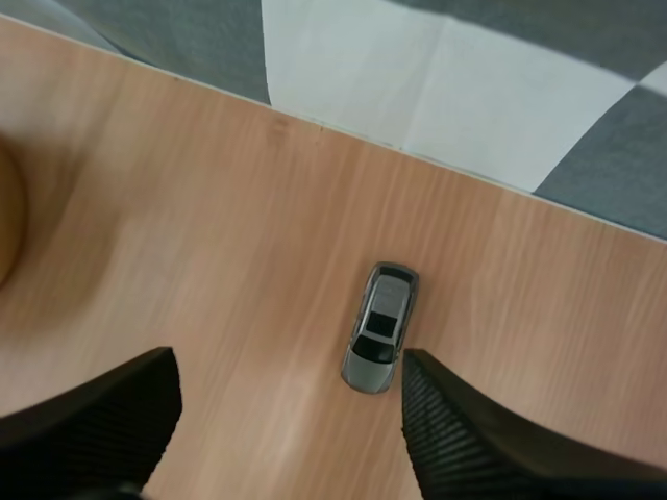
**What's the span of the car at 380,326 along its longest direction? Roughly is fine.**
7 cm

**Estimate how far from the lens the car at 380,326 is. Roughly is fine.**
20 cm

**Would a 5 cm slot accommodate the car at 380,326 widthwise? Answer yes or no.**
yes

